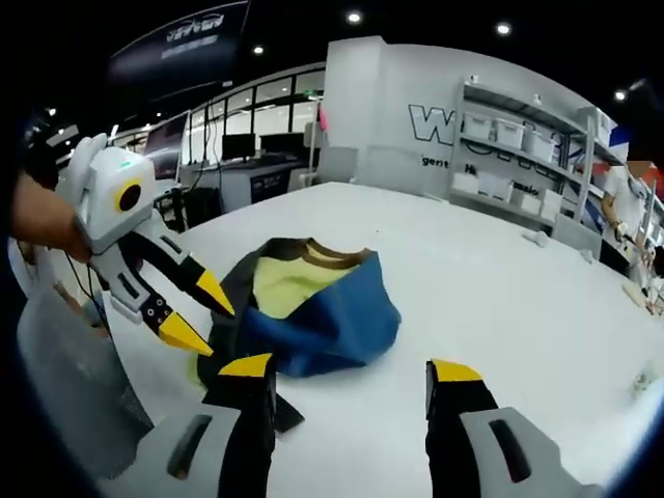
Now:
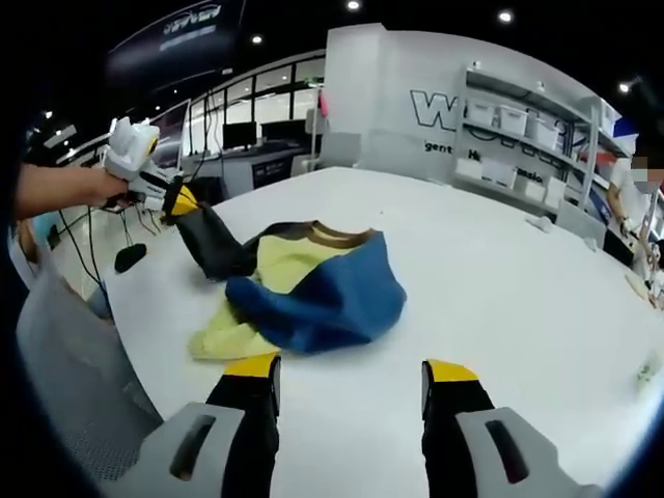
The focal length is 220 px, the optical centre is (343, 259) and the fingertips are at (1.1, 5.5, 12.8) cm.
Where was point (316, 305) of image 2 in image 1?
[312, 330]
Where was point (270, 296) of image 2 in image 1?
[266, 321]
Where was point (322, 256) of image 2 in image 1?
[316, 279]
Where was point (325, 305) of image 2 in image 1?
[320, 330]
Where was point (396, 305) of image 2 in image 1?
[391, 328]
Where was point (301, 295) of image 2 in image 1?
[297, 320]
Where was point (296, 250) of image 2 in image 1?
[290, 272]
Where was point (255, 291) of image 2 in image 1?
[251, 315]
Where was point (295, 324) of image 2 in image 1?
[290, 350]
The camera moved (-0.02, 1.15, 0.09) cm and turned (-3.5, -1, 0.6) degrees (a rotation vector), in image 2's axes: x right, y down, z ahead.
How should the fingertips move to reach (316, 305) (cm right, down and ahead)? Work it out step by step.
Same point in image 1: (312, 330)
Lens distortion: too large to triangulate
Depth by eye ~ 19.9 cm
Right of the camera = (x - centre x) * depth / focal length = (316 - 343) * 19.9 / 220 = -2.4 cm
Down from the camera = (y - centre y) * depth / focal length = (305 - 259) * 19.9 / 220 = 4.2 cm
From the fingertips = (right, down, depth) - fingertips = (-2.4, 4.2, 19.9) - (1.1, 5.5, 12.8) = (-3.5, -1.3, 7.1) cm
Is that point where the fingertips would close? no
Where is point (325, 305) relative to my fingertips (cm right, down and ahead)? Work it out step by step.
Same point in image 1: (320, 330)
Lens distortion: too large to triangulate
Depth by eye ~ 19.6 cm
Right of the camera = (x - centre x) * depth / focal length = (325 - 343) * 19.6 / 220 = -1.6 cm
Down from the camera = (y - centre y) * depth / focal length = (305 - 259) * 19.6 / 220 = 4.1 cm
From the fingertips = (right, down, depth) - fingertips = (-1.6, 4.1, 19.6) - (1.1, 5.5, 12.8) = (-2.7, -1.4, 6.8) cm
Is that point where the fingertips would close? no
